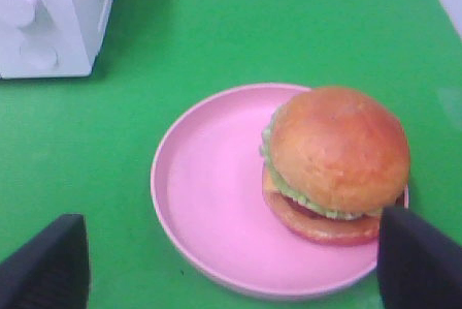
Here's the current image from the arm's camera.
Q: What's the forward offset of the pink plate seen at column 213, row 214 from the fingertips along the tool axis?
A: 26.2 cm
Q: Distance between end-effector fingertips and the burger?
A: 22.9 cm
Q: How much left-right adjustment before the fingers are lined up with the pink plate?
A: left: 0.7 cm
